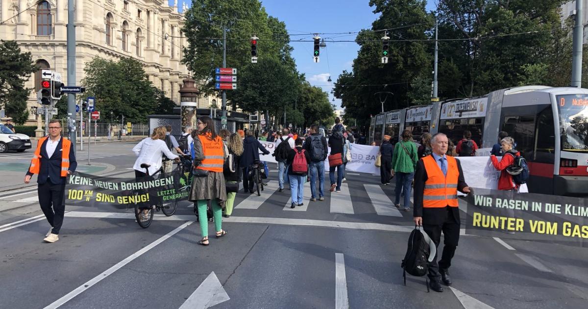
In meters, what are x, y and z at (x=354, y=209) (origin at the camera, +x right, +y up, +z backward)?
(1.30, -1.19, -9.73)

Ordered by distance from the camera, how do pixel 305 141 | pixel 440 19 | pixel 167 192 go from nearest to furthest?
pixel 167 192 → pixel 305 141 → pixel 440 19

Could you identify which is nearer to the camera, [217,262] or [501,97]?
[217,262]

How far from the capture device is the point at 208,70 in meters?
49.1

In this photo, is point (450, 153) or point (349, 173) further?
point (349, 173)

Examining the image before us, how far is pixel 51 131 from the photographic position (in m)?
6.56

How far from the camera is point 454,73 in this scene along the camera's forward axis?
116 ft

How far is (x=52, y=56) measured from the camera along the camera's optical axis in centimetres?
5762

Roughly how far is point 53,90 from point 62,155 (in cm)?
885

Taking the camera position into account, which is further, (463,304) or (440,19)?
(440,19)

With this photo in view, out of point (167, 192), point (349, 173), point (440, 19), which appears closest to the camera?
point (167, 192)

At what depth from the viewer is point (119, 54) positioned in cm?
6438

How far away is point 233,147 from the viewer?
9477mm

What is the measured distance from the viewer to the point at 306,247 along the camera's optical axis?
6465mm

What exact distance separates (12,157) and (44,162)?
18.6 meters

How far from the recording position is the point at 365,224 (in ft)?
27.0

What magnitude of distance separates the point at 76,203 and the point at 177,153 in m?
3.69

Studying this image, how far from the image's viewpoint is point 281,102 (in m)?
42.7

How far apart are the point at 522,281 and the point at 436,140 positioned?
2.01 m

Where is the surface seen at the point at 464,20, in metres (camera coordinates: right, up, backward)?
(14.61, 11.46, -38.75)

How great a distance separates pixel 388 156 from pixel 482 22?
28429 millimetres

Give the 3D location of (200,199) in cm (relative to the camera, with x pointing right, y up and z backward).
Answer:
(-132, -64, -638)

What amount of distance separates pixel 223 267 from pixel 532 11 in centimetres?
3796
